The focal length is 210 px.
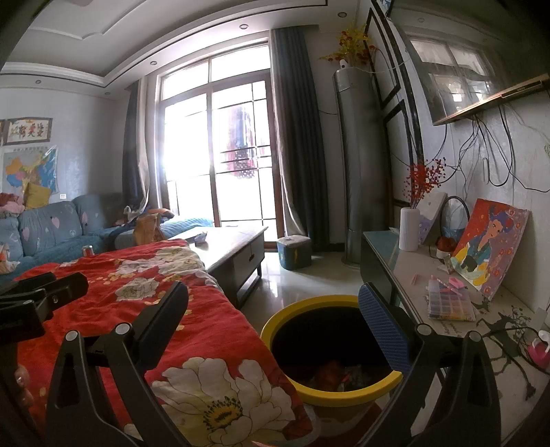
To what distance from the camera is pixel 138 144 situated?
2258mm

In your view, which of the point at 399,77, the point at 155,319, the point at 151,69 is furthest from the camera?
the point at 151,69

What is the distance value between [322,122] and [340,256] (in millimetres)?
1351

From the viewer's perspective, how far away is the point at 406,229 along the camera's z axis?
0.83 m

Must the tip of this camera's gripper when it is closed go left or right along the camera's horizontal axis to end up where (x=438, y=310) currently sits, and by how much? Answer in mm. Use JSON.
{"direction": "right", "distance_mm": 406}

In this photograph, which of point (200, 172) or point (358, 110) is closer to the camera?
point (358, 110)

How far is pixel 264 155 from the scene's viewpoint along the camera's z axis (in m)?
2.37

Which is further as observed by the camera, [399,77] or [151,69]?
[151,69]

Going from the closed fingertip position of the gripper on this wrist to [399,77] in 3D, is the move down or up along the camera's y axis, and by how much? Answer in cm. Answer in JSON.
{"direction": "up", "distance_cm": 108.7}

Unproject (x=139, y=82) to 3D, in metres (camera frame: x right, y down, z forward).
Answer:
(-1.992, -2.133, 2.121)

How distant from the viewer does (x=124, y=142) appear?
2245mm

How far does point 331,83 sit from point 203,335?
91.05 inches

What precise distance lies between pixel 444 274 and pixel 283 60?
2285mm

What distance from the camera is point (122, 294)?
1.161 feet

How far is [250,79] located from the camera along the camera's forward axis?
7.022 feet

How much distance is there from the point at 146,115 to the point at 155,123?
0.761ft

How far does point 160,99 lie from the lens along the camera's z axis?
2.39m

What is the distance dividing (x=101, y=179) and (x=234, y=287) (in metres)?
2.92

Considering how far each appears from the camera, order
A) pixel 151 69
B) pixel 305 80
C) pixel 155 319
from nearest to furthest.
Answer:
pixel 155 319
pixel 305 80
pixel 151 69

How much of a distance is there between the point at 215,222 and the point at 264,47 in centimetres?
239.7

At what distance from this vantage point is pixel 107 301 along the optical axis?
32.0cm

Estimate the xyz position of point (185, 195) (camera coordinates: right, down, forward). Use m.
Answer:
(-1.187, -0.411, 2.663)

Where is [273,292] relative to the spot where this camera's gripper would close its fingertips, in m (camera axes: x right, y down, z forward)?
(-0.001, 0.449, 1.371)

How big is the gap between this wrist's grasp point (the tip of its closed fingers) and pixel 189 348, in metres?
0.18

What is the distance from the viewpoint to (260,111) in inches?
88.62

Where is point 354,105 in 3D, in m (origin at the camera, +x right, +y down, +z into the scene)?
(0.684, -1.023, 1.483)

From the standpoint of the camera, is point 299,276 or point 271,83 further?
point 271,83
